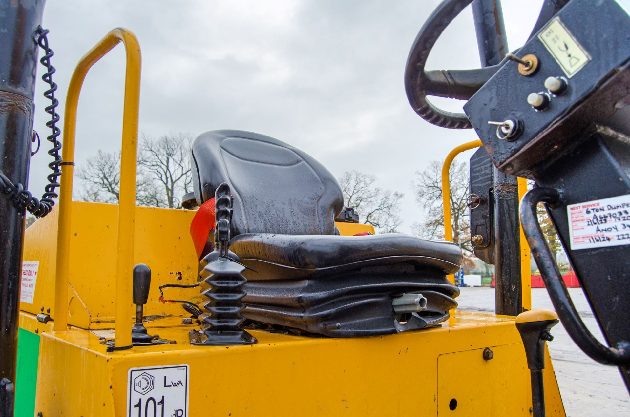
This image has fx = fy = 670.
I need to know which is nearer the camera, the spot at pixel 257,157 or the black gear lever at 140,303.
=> black gear lever at 140,303
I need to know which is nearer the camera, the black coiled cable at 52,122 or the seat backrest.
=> black coiled cable
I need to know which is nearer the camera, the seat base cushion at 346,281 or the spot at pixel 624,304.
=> spot at pixel 624,304
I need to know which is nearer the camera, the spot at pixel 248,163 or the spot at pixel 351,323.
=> spot at pixel 351,323
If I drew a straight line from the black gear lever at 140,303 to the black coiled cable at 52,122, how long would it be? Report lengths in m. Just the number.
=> 0.50
